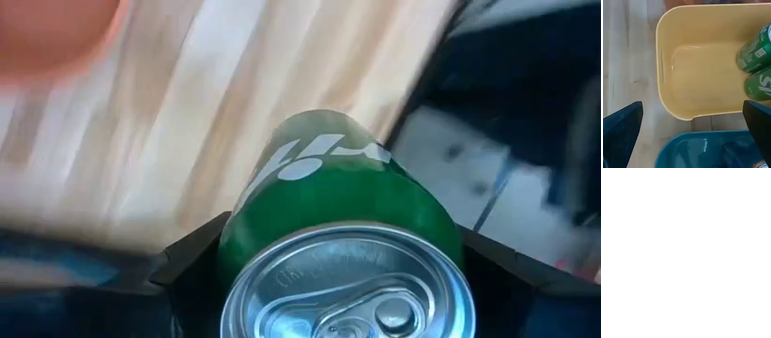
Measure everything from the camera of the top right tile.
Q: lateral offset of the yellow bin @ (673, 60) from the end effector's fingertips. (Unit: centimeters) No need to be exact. left 3
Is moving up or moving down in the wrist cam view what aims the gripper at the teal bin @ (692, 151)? down
